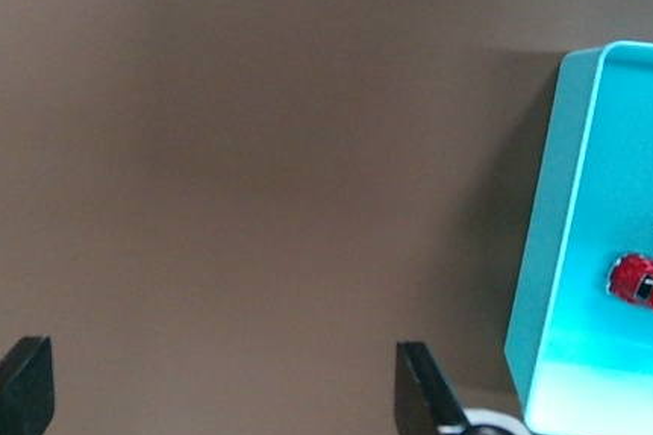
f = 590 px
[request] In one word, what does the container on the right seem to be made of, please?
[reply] Plastic
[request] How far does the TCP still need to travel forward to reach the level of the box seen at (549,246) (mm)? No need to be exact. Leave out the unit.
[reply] 301
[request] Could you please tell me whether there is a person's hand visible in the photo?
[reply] No, there isn't.
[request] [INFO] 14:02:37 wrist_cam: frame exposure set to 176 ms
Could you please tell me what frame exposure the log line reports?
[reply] 176 ms
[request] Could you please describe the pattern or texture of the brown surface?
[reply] The brown surface looks plain and smooth, with no obvious pattern.
